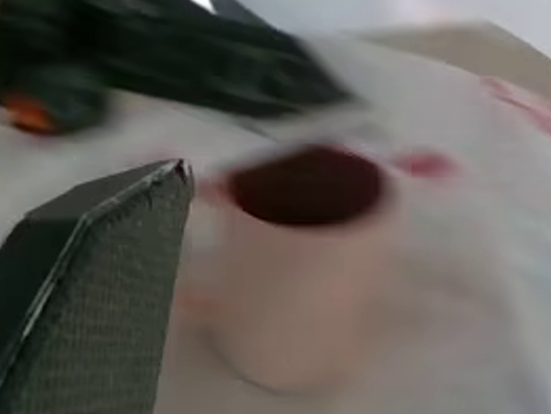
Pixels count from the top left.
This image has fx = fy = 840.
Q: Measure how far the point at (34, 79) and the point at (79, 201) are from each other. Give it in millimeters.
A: 167 millimetres
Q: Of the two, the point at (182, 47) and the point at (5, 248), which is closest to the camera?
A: The point at (5, 248)
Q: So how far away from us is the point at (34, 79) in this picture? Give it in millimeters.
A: 244 millimetres
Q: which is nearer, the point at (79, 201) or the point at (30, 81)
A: The point at (79, 201)
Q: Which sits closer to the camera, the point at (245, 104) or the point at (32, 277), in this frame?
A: The point at (32, 277)
